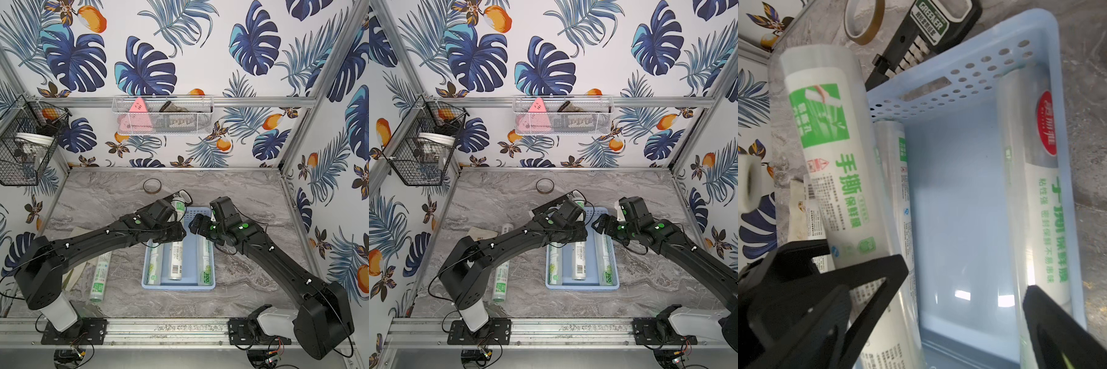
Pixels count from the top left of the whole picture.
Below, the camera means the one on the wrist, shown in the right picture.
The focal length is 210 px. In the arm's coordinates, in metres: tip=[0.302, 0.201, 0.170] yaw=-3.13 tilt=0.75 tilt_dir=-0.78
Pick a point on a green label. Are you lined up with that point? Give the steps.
Green label: at (931, 22)
Spot straight below the gripper: (1013, 244)
Gap right in the picture ≈ -0.100 m
Gap up in the picture ≈ 0.249 m
Picture right, in the arm's axes = (cos(yaw), sin(yaw)) = (cos(-3.13), sin(-3.13)) = (-1.000, -0.012)
Picture up, in the arm's axes = (-sin(yaw), cos(yaw)) = (0.012, -1.000)
Move = gap right × picture right + gap up × picture up = -0.100 × (-1.000, -0.012) + 0.249 × (0.012, -1.000) = (0.103, -0.248) m
New position = tip + move = (0.302, 0.201) + (0.103, -0.248) = (0.405, -0.047) m
Length of the move = √(0.103² + (-0.248)²) = 0.269 m
Lined up (within 0.02 m)? 0.269 ≥ 0.02, so no
